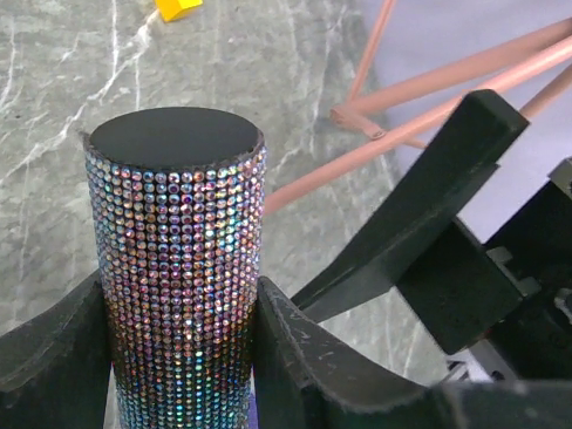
> When you look at this photo, can you tell me which of the two, point (x=526, y=287) or point (x=135, y=396), is positioned farther away from the camera that took it?
1: point (x=526, y=287) 2: point (x=135, y=396)
1
> Next, the distance between point (x=172, y=352) and point (x=84, y=106).
1: 171.4cm 2: 94.0cm 3: 51.5cm 4: 28.3cm
4
> I'd like to know the distance between point (x=301, y=56) and point (x=494, y=142).
1: 41.3cm 2: 58.3cm
1
> From the camera's point of view, is point (x=172, y=352) or point (x=301, y=56) farther away?
1: point (x=301, y=56) 2: point (x=172, y=352)
1
> Point (x=494, y=142) and point (x=84, y=106): which is further from the camera?
1: point (x=494, y=142) 2: point (x=84, y=106)
2
